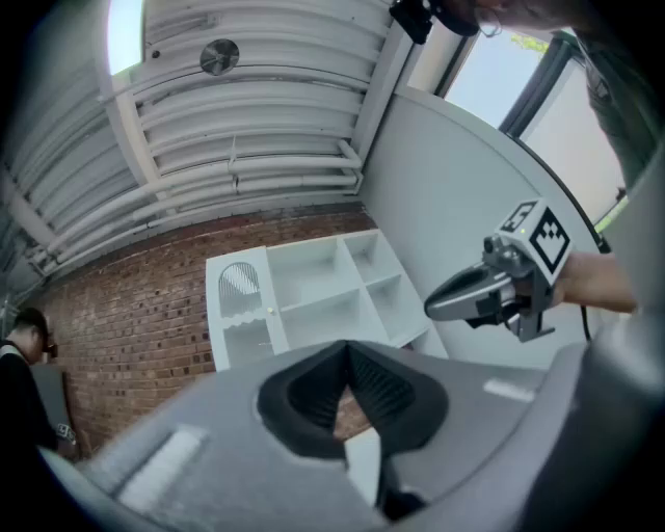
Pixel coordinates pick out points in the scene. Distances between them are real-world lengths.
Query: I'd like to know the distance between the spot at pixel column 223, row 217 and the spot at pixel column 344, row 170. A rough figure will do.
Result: about 1.11 m
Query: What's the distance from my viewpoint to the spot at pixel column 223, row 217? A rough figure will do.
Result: about 1.10 m
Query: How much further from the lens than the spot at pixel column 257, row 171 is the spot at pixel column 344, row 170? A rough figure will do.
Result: about 0.32 m
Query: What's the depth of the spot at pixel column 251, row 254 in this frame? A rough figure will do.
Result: about 0.69 m
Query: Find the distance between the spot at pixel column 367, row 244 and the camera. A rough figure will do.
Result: about 1.04 m
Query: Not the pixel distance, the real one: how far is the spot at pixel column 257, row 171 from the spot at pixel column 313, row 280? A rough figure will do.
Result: about 0.88 m
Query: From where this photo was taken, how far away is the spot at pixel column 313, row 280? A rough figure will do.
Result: about 0.96 m
